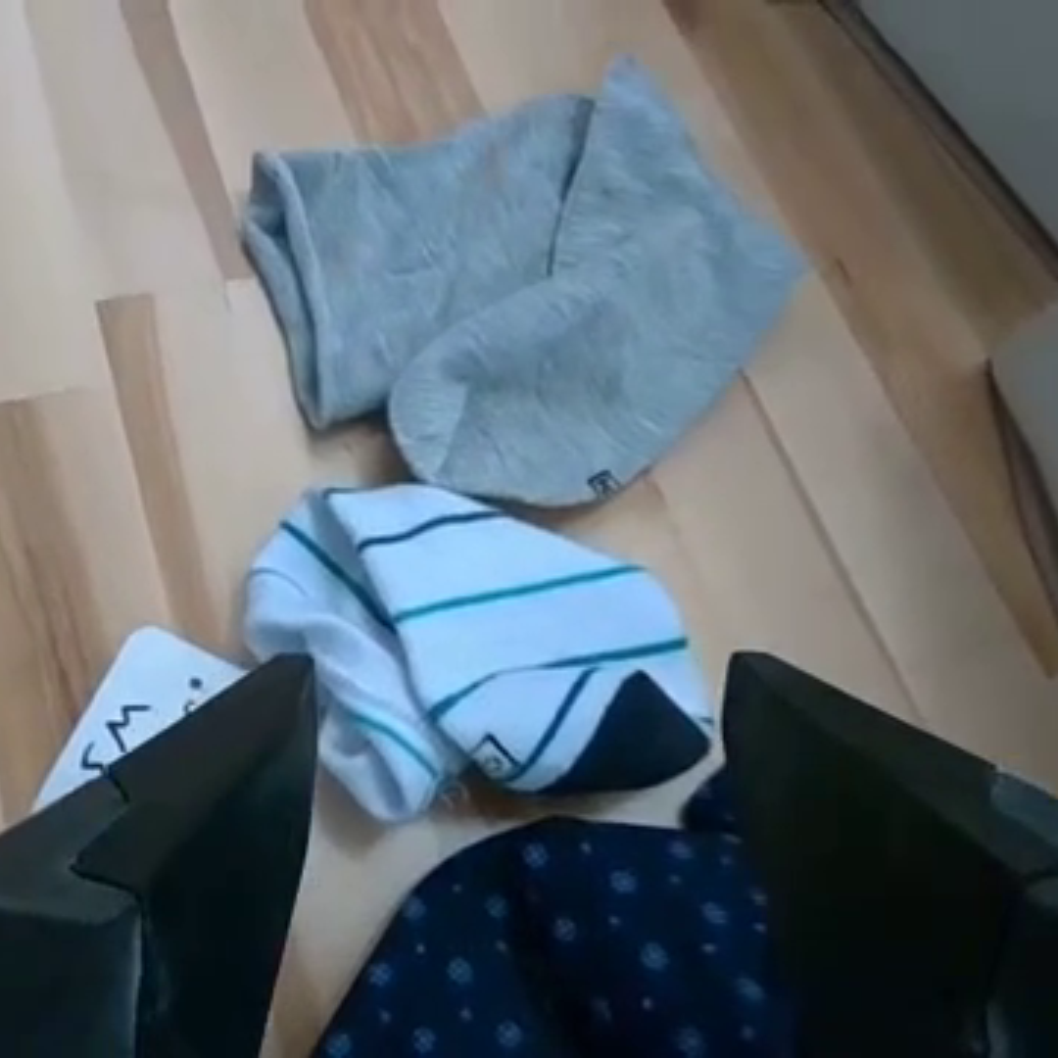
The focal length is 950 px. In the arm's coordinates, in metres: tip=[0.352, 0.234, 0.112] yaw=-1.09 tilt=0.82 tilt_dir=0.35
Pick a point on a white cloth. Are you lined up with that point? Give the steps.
White cloth: pixel (477, 630)
Going straight down, the gripper lands at: (412, 826)
Error right in the picture ≈ 0.013 m
Error up in the picture ≈ 0.040 m
Picture right, in the arm's axes = (cos(yaw), sin(yaw)) = (cos(-1.09), sin(-1.09)) = (0.462, -0.887)
Picture up, in the arm's axes = (-sin(yaw), cos(yaw)) = (0.887, 0.462)
Move = error right × picture right + error up × picture up = 0.013 × (0.462, -0.887) + 0.040 × (0.887, 0.462) = (0.041, 0.007) m
New position = tip + move = (0.352, 0.234) + (0.041, 0.007) = (0.393, 0.241) m
Distance to move = √(0.041² + 0.007²) = 0.042 m
Lined up (within 0.02 m)? 0.042 ≥ 0.02, so no
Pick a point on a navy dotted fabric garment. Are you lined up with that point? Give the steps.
Navy dotted fabric garment: pixel (574, 941)
Going straight down, the gripper lands at: (412, 826)
Error right in the picture ≈ 0.030 m
Error up in the picture ≈ -0.022 m
Picture right, in the arm's axes = (cos(yaw), sin(yaw)) = (cos(-1.09), sin(-1.09)) = (0.462, -0.887)
Picture up, in the arm's axes = (-sin(yaw), cos(yaw)) = (0.887, 0.462)
Move = error right × picture right + error up × picture up = 0.030 × (0.462, -0.887) + (-0.022) × (0.887, 0.462) = (-0.006, -0.037) m
New position = tip + move = (0.352, 0.234) + (-0.006, -0.037) = (0.346, 0.197) m
Distance to move = √((-0.006)² + (-0.037)²) = 0.037 m
Lined up (within 0.02 m)? 0.037 ≥ 0.02, so no
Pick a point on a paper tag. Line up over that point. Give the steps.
Paper tag: pixel (163, 680)
Going straight down, the gripper lands at: (412, 826)
Error right in the picture ≈ -0.054 m
Error up in the picture ≈ 0.032 m
Picture right, in the arm's axes = (cos(yaw), sin(yaw)) = (cos(-1.09), sin(-1.09)) = (0.462, -0.887)
Picture up, in the arm's axes = (-sin(yaw), cos(yaw)) = (0.887, 0.462)
Move = error right × picture right + error up × picture up = -0.054 × (0.462, -0.887) + 0.032 × (0.887, 0.462) = (0.003, 0.063) m
New position = tip + move = (0.352, 0.234) + (0.003, 0.063) = (0.355, 0.297) m
Distance to move = √(0.003² + 0.063²) = 0.063 m
Lined up already (within 0.02 m)? 0.063 ≥ 0.02, so no
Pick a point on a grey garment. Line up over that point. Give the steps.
Grey garment: pixel (527, 283)
Going straight down, the gripper lands at: (412, 826)
Error right in the picture ≈ 0.033 m
Error up in the picture ≈ 0.151 m
Picture right, in the arm's axes = (cos(yaw), sin(yaw)) = (cos(-1.09), sin(-1.09)) = (0.462, -0.887)
Picture up, in the arm's axes = (-sin(yaw), cos(yaw)) = (0.887, 0.462)
Move = error right × picture right + error up × picture up = 0.033 × (0.462, -0.887) + 0.151 × (0.887, 0.462) = (0.149, 0.040) m
New position = tip + move = (0.352, 0.234) + (0.149, 0.040) = (0.501, 0.274) m
Distance to move = √(0.149² + 0.040²) = 0.154 m
Lined up already (within 0.02 m)? 0.154 ≥ 0.02, so no
